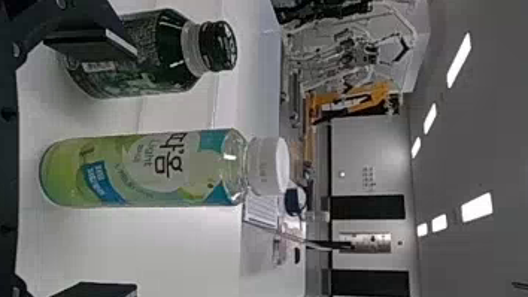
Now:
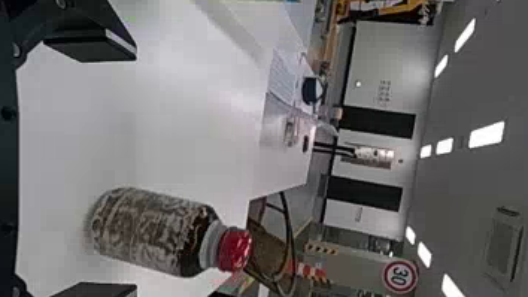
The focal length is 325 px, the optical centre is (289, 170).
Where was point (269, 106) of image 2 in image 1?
[251, 232]
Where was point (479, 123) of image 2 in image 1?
[466, 197]
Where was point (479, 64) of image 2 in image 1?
[450, 142]
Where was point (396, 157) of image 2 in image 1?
[394, 239]
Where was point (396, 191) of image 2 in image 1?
[402, 276]
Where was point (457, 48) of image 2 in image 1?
[426, 130]
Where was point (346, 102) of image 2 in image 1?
[334, 193]
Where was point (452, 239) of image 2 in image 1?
out of view
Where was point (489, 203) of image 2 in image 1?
[502, 279]
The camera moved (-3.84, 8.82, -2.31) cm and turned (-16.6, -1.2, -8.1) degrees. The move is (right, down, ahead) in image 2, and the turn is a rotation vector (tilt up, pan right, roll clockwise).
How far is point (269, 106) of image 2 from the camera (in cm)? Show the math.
In image 1: (251, 232)
Lens distortion: small
With the camera's turn undone = (251, 232) rotated by (16.6, 1.2, 8.1) degrees = (257, 132)
Disparity in y = 132 - 106 = 26 px
Pixels from centre = 132 - 170 = -38 px
Depth = (focal length × move down - pixels from centre × move ahead) / disparity = (325 × 8.82 - (-38) × (-2.31)) / 26 = (2866.5 - 87.78) / 26 = 2778.72 / 26 = 106.9 cm
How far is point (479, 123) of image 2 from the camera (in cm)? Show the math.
In image 1: (466, 197)
Lens distortion: small
With the camera's turn undone = (466, 197) rotated by (16.6, 1.2, 8.1) degrees = (477, 128)
Disparity in y = 128 - 123 = 5 px, too small to triangulate
Depth ≈ 462.9 cm
